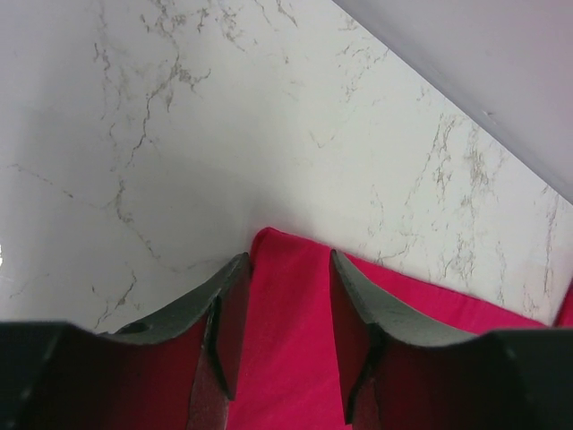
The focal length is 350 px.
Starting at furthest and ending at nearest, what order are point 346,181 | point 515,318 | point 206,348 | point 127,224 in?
point 515,318 → point 346,181 → point 127,224 → point 206,348

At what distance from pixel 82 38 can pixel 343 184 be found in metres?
0.124

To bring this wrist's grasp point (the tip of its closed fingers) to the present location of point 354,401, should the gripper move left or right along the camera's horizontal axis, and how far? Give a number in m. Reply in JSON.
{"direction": "right", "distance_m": 0.017}

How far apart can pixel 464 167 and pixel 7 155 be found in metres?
0.250

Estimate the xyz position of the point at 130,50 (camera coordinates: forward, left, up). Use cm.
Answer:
(11.9, 5.5, 5.7)

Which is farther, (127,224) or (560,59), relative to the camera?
(560,59)

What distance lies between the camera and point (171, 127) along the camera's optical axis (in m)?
0.130

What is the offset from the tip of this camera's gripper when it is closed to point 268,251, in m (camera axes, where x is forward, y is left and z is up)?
(0.008, 0.009, 0.003)

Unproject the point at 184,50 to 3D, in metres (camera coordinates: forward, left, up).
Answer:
(0.129, 0.039, 0.061)

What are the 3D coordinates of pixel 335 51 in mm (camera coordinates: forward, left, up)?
(168, -21, 80)

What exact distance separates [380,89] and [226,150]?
0.097 m

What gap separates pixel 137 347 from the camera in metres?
0.043

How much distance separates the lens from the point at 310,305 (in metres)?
0.175

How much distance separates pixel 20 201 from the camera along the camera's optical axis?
10.7 cm

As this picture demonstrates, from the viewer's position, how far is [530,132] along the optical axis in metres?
0.254

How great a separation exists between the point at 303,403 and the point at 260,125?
14.1 cm

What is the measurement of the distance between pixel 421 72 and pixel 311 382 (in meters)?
0.186

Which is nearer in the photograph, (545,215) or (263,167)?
(263,167)

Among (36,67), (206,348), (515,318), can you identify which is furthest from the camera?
(515,318)

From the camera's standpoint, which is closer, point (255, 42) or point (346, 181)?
point (255, 42)

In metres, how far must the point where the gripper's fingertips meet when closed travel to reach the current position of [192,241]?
0.040

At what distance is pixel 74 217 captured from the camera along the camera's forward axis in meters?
0.116

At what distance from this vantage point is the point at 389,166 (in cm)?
20.0

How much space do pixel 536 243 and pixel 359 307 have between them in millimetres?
329

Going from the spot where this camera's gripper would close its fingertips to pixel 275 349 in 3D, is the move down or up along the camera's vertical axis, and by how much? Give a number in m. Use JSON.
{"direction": "down", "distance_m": 0.045}

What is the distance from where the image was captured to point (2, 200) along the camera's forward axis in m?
0.104

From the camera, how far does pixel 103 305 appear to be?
12.4 cm
